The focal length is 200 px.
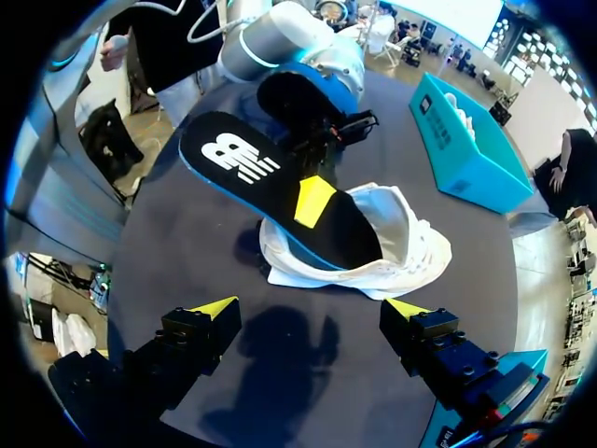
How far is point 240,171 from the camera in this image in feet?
0.413

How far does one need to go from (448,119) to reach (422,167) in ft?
0.462

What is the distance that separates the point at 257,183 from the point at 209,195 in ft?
0.720

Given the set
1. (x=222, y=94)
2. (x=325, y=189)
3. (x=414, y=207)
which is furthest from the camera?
(x=222, y=94)

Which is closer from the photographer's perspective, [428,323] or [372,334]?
[428,323]

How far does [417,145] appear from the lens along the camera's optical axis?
1.362 feet

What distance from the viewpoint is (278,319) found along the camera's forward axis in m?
0.247

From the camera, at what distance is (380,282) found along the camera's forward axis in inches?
8.64

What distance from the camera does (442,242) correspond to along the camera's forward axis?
25.0 cm

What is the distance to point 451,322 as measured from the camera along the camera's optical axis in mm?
61

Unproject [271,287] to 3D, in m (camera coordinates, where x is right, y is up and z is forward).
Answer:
(-0.055, -0.082, 0.262)

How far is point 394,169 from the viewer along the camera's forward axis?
36.9 cm

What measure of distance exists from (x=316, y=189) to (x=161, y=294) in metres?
0.288

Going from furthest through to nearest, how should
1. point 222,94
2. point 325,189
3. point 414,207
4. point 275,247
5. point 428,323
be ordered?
1. point 222,94
2. point 414,207
3. point 275,247
4. point 325,189
5. point 428,323

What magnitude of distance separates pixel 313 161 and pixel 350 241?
9.3 centimetres

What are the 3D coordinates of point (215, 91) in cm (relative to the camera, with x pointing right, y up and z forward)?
(-29.3, 42.1, 43.4)

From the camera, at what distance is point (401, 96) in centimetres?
51.8

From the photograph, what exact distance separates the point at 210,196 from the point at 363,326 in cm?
32.2

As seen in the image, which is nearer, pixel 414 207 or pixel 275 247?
pixel 275 247

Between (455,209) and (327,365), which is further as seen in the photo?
(455,209)

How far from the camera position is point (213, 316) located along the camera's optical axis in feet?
0.242

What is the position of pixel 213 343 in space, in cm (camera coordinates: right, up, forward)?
(-4.3, -5.0, 6.8)

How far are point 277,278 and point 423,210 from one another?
0.298 meters
